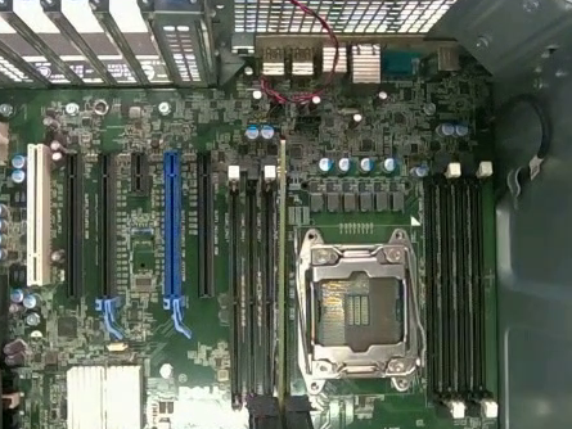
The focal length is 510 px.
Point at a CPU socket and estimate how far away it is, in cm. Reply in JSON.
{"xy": [360, 323], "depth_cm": 31.8}
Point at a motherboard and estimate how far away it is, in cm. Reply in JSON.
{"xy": [211, 248], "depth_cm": 31.8}
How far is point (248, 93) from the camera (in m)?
0.32
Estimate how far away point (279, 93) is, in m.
0.32
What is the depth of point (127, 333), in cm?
31.6
